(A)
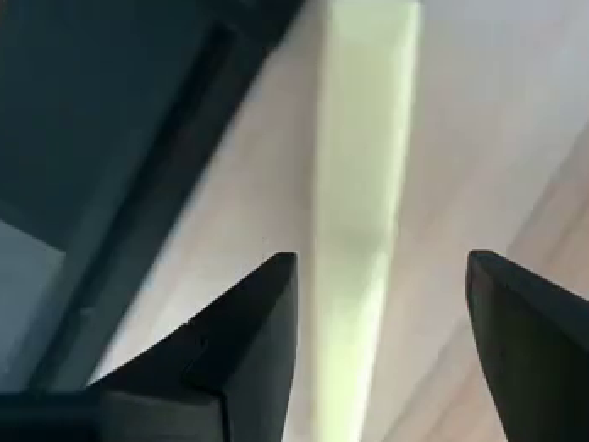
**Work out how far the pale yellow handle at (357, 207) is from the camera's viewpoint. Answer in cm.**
About 12.4 cm

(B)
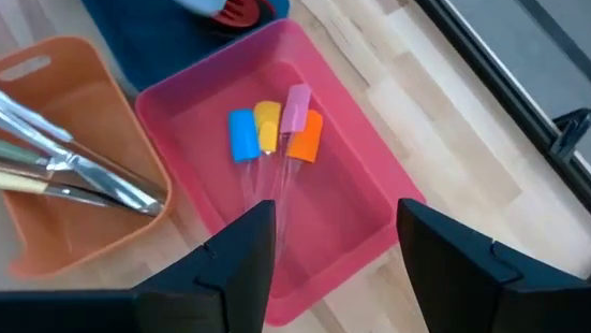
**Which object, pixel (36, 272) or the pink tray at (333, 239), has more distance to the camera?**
The pink tray at (333, 239)

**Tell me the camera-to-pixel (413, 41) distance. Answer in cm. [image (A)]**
About 11.2 cm

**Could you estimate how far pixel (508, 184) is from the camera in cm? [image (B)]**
About 40.3 cm

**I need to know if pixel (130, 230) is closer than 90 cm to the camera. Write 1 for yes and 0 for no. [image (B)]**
1

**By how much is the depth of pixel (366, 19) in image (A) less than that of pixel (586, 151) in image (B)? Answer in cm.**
121.3 cm

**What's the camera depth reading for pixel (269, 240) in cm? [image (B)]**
About 9.3 cm

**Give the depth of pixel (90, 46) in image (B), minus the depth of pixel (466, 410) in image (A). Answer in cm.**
19.7 cm

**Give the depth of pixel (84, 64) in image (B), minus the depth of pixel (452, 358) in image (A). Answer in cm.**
23.4 cm

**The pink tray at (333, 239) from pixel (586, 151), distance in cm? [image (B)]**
About 146.1 cm

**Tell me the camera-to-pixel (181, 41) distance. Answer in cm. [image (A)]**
About 12.1 cm

